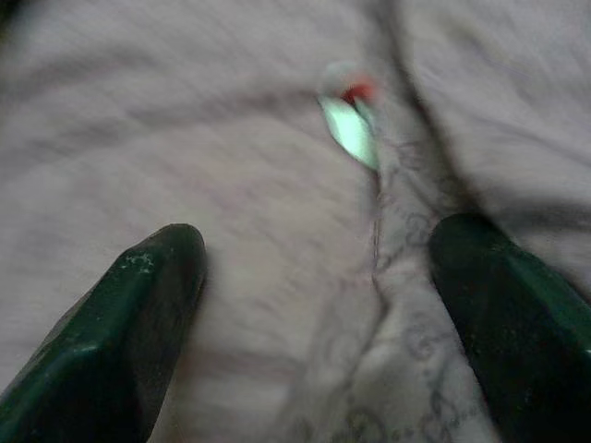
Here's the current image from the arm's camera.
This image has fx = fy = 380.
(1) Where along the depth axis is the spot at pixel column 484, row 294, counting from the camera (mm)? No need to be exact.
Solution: 75 millimetres
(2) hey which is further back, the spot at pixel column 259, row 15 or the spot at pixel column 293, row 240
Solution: the spot at pixel column 259, row 15
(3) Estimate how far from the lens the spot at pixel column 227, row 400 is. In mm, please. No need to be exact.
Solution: 89 millimetres
